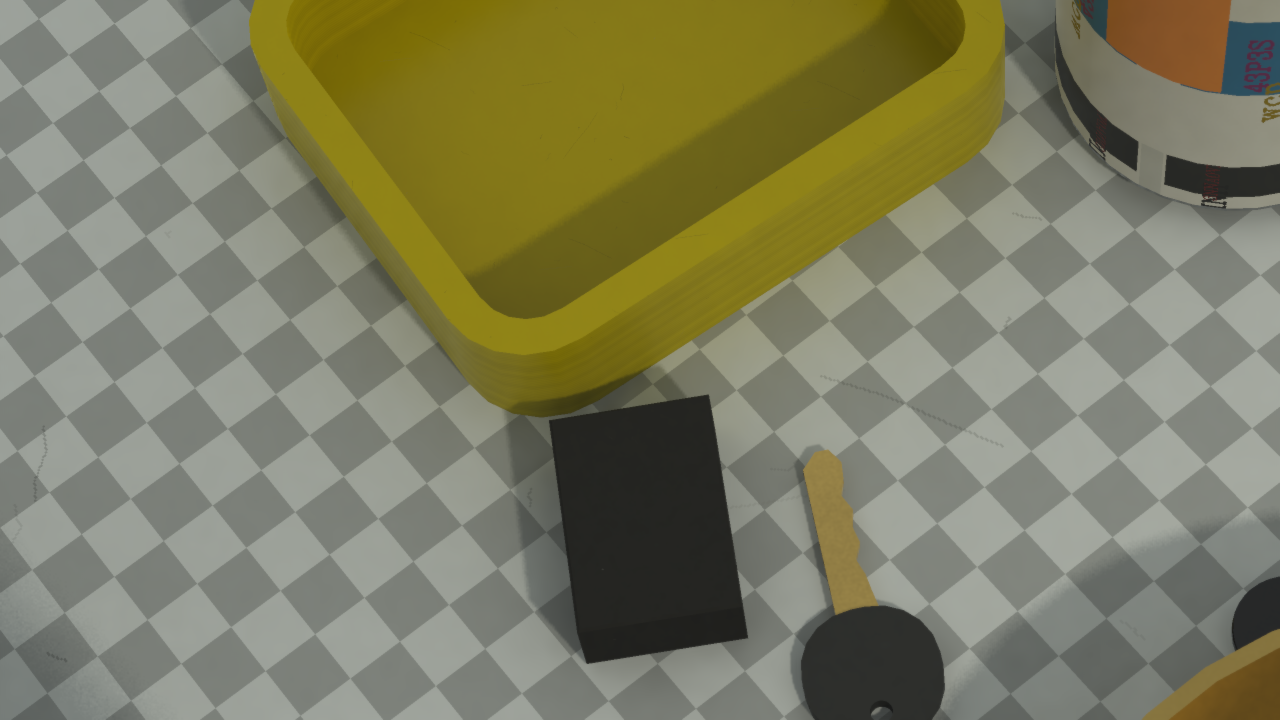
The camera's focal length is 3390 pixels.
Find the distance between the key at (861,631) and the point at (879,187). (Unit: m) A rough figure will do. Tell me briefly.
Close to 0.08m.

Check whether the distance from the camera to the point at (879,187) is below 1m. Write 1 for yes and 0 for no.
1

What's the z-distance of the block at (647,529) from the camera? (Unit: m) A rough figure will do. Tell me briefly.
About 0.59m from the camera.

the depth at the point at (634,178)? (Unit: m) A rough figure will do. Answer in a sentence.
Its depth is about 0.64m.

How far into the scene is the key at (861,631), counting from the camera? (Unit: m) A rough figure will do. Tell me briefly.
Roughly 0.59m from the viewpoint.

